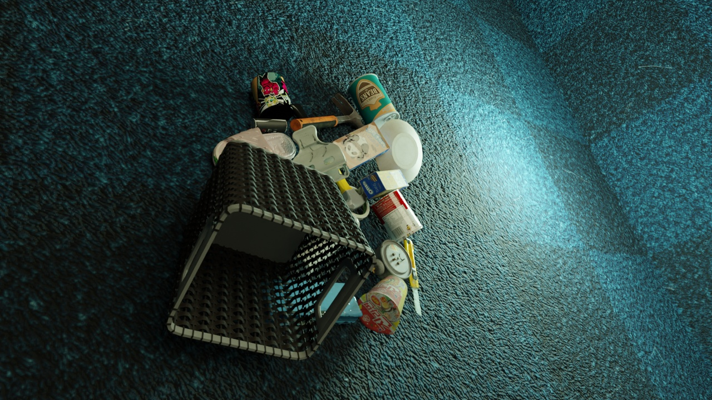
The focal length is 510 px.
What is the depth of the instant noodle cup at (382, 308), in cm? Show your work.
Endpoints: (390, 274), (390, 334)
Physical size ~ 13.4 cm
Apparent size = 334 - 274 = 60 px
Distance from the camera = focal length * physical size / apparent size = 510 * 13.4 / 60 = 113.9 cm
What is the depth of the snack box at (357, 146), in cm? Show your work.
Endpoints: (343, 155), (382, 135)
Physical size ~ 11.6 cm
Apparent size = sqrt((382 - 343)**2 + (155 - 135)**2) = 44 px
Distance from the camera = focal length * physical size / apparent size = 510 * 11.6 / 44 = 134.5 cm
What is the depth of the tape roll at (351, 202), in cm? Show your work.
Endpoints: (342, 181), (363, 219)
Physical size ~ 10.8 cm
Apparent size = sqrt((363 - 342)**2 + (219 - 181)**2) = 43 px
Distance from the camera = focal length * physical size / apparent size = 510 * 10.8 / 43 = 128.1 cm
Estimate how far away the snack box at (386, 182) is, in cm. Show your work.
Endpoints: (360, 188), (402, 173)
Physical size ~ 11.5 cm
Apparent size = sqrt((402 - 360)**2 + (188 - 173)**2) = 45 px
Distance from the camera = focal length * physical size / apparent size = 510 * 11.5 / 45 = 130.3 cm
